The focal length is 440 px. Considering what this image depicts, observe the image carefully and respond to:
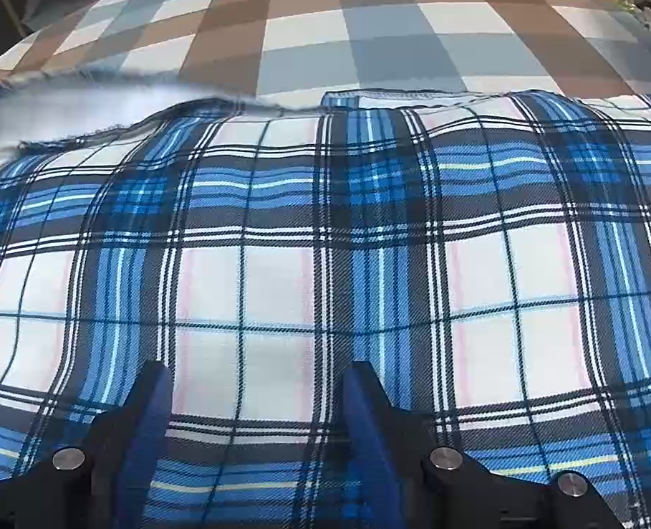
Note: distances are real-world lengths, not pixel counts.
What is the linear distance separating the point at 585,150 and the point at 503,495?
0.435ft

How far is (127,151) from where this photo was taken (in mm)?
167

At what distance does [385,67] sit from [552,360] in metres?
0.210

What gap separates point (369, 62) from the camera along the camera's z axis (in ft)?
0.879

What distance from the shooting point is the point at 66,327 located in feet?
0.431

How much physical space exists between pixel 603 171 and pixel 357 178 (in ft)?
0.314

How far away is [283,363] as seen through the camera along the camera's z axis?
0.126 meters

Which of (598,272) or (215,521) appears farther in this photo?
(598,272)

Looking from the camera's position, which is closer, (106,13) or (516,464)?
(516,464)

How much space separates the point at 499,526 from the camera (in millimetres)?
59

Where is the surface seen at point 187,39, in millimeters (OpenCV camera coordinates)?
(-113, -195, 330)

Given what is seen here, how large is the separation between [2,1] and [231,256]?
74.74 inches

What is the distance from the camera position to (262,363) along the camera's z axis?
126mm

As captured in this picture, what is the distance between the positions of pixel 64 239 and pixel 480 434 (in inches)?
6.19

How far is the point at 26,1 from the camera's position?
1271 mm

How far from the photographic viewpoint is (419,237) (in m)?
0.141

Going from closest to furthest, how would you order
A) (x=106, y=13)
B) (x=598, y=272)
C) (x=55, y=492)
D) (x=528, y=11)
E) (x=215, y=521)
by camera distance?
(x=55, y=492), (x=215, y=521), (x=598, y=272), (x=528, y=11), (x=106, y=13)

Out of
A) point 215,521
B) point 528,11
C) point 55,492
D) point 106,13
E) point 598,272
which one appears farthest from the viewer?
point 106,13

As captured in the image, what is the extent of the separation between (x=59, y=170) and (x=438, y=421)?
0.582 ft

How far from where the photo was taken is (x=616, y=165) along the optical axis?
0.140m

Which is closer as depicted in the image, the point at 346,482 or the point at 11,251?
the point at 346,482

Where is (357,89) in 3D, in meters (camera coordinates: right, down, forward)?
(0.022, -0.104, 0.250)

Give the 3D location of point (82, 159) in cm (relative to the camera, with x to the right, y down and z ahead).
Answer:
(-10.5, -4.6, 16.7)
